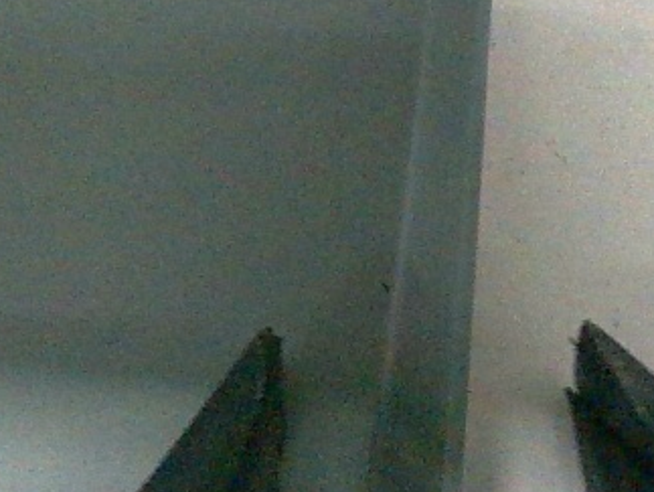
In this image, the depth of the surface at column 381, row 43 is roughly 0.130 m.
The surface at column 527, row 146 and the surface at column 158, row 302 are 0.059 m apart.
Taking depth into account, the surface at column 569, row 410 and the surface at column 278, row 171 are 0.052 m apart.
